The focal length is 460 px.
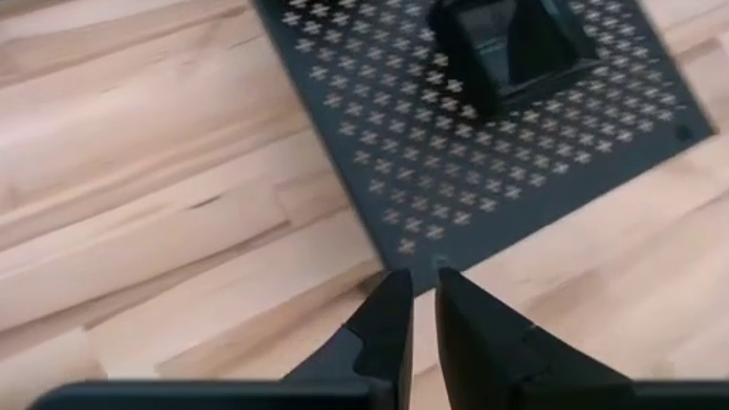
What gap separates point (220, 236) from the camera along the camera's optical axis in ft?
1.111

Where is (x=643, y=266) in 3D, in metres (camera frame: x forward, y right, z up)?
(0.388, 0.244, -0.053)

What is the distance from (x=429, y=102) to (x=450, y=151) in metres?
0.028

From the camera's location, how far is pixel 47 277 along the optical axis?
31.6 cm

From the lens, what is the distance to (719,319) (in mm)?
389

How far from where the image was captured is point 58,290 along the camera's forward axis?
0.315 m

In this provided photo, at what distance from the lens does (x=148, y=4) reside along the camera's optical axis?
0.368 m

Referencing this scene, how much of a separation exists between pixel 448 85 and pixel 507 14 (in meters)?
0.044

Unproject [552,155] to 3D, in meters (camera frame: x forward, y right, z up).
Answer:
(0.243, 0.101, 0.027)

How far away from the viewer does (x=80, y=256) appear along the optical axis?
32.2cm

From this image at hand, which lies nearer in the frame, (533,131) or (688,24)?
(533,131)

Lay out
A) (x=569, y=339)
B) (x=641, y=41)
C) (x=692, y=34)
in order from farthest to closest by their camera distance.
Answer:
(x=692, y=34)
(x=569, y=339)
(x=641, y=41)

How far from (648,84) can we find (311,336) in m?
0.274

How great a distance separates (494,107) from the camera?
21.7 centimetres

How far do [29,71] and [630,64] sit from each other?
0.409 metres

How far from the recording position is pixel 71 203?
0.328m

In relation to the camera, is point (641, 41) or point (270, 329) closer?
point (641, 41)

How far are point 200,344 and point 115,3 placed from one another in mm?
269

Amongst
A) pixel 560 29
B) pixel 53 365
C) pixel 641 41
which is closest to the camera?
pixel 560 29

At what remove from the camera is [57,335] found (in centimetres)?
30.9

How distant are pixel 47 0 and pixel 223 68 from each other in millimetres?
137

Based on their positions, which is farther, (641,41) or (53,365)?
(53,365)

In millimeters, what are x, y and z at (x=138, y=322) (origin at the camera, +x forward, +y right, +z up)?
(318, -155, -81)
